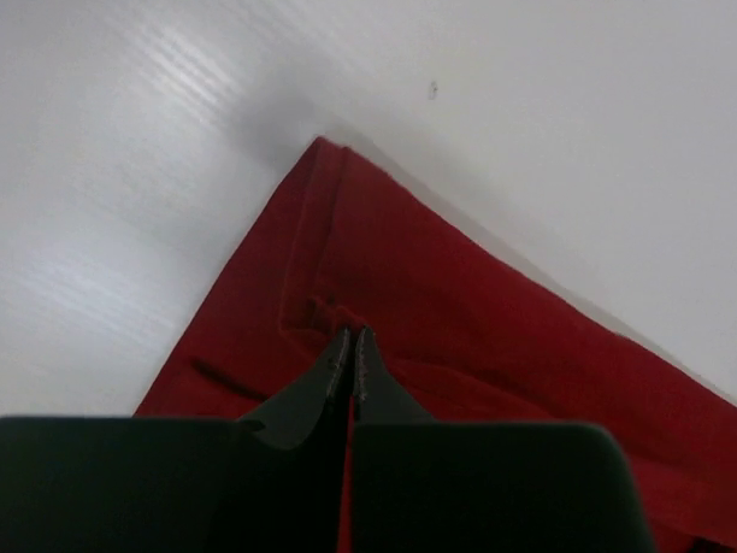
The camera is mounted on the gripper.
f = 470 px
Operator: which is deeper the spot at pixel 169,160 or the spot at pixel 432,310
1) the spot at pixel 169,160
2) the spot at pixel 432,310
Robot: 2)
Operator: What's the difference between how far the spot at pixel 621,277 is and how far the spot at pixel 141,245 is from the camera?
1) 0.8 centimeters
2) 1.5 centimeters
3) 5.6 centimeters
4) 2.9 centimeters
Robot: 3)
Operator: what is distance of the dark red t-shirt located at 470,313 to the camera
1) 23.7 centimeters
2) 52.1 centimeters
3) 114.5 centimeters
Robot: 1)
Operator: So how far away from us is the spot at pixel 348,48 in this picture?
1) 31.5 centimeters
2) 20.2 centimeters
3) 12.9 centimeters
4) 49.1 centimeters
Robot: 2)
